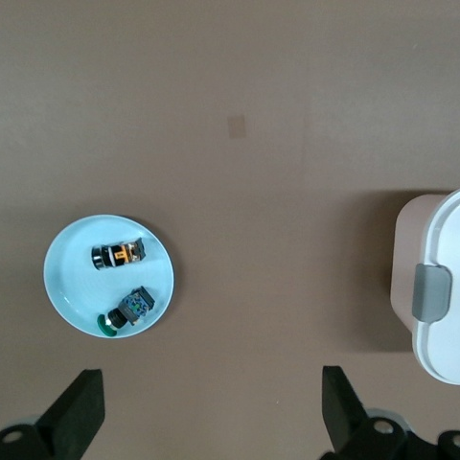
Input: To set a sponge in the same half of the image as the orange switch @ (x=119, y=255), should the robot put it in the right or left half?
Output: left
Input: If this image were projected onto a see-through screen, is the orange switch @ (x=119, y=255) on the right or left for viewers on the projector's side?
Output: left
Input: Which way should the light blue plate @ (x=68, y=278) slide to reach the nearer side edge of the photo, left or right?
Output: left
Input: To centre the green-capped switch @ (x=126, y=310) in the photo, should the camera be panned right or left?
Output: left
